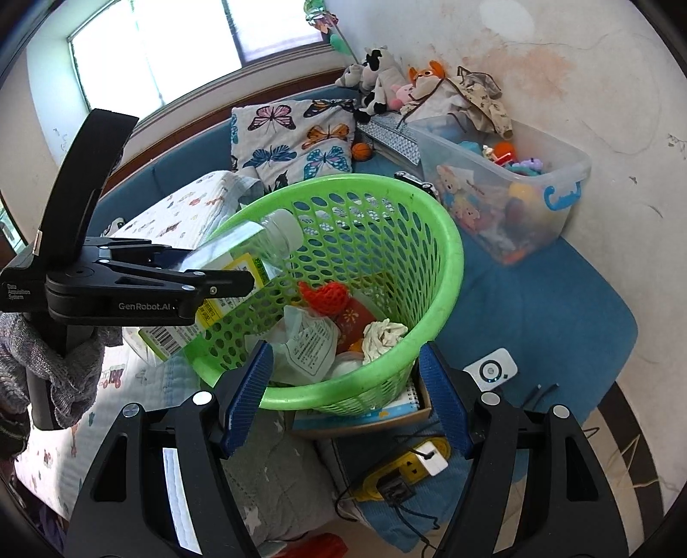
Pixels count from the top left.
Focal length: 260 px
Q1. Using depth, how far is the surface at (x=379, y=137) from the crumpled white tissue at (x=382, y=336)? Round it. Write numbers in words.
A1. Ninety-nine centimetres

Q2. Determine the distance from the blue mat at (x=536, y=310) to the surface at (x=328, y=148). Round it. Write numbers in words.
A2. Ninety-nine centimetres

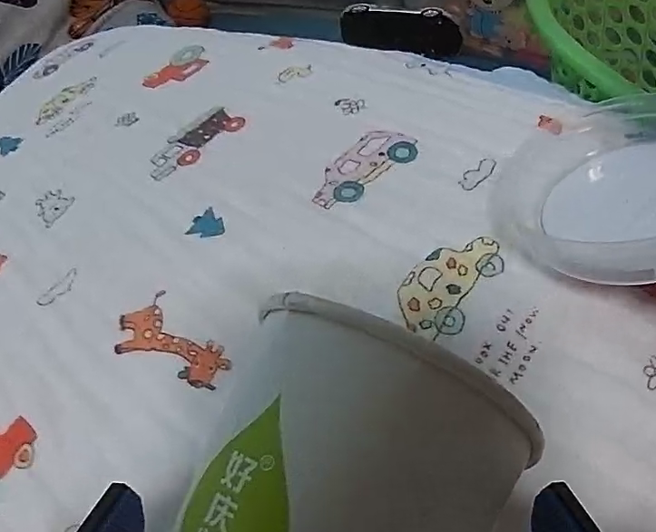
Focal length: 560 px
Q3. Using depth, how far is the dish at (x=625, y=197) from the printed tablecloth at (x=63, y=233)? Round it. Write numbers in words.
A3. Twenty-four centimetres

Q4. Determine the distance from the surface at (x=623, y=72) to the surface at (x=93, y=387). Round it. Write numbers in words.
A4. Forty-five centimetres

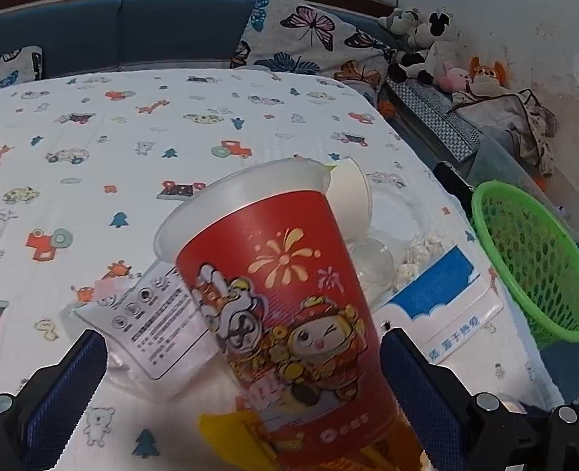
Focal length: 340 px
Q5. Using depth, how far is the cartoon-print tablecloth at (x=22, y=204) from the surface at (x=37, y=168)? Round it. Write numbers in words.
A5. Six centimetres

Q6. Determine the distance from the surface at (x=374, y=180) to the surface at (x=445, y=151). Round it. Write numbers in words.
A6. Eighty-four centimetres

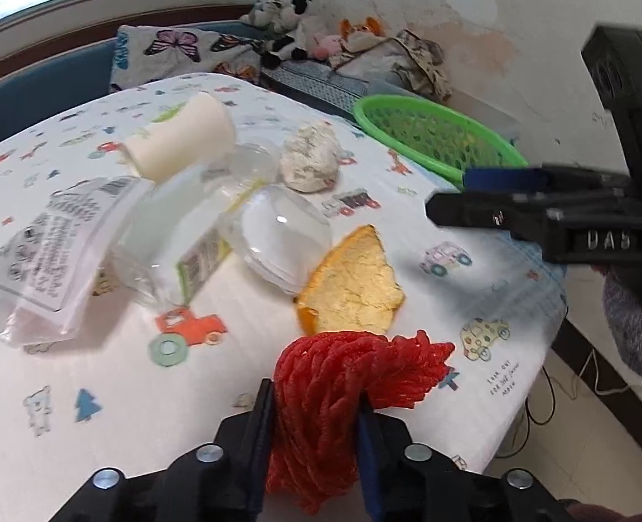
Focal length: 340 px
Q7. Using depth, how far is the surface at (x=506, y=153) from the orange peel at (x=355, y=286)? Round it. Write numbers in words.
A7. Forty-four centimetres

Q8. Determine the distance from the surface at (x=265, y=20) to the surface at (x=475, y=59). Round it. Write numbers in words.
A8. Eighty-nine centimetres

